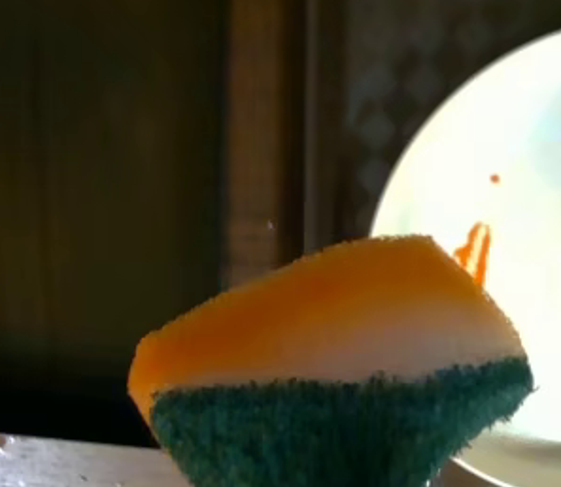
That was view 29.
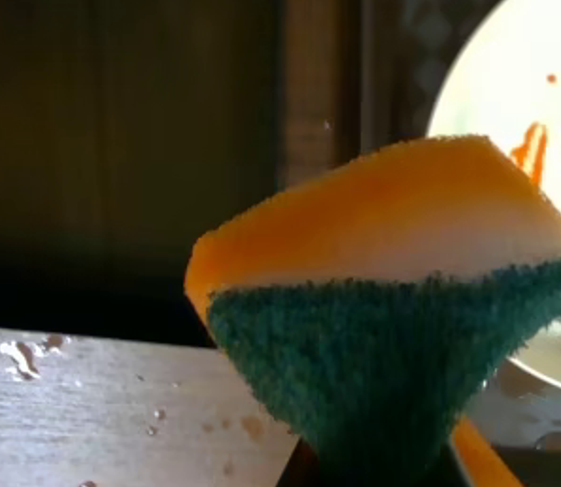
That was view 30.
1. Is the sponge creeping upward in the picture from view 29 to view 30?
Yes.
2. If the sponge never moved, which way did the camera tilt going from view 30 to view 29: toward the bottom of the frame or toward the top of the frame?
Toward the top of the frame.
